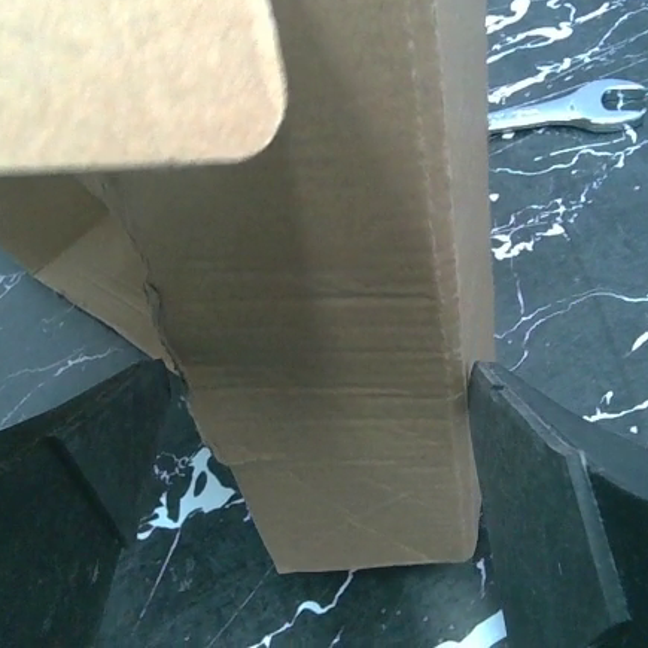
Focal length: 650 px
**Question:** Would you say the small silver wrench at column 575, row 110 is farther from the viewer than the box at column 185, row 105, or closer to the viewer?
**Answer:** farther

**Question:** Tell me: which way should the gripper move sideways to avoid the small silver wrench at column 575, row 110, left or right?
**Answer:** left

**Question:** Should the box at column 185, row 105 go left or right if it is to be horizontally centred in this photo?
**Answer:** right

